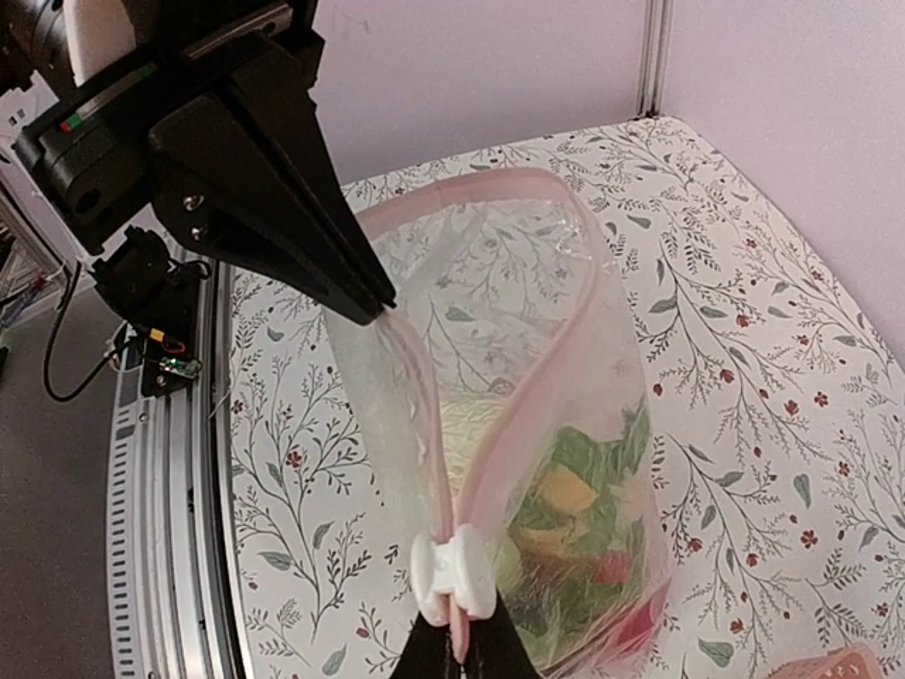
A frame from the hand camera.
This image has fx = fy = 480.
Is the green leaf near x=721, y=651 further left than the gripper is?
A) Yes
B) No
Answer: B
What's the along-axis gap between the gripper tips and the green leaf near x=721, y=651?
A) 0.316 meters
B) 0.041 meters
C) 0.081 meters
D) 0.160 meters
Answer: C
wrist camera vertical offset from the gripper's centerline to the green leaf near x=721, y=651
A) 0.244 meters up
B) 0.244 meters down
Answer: B
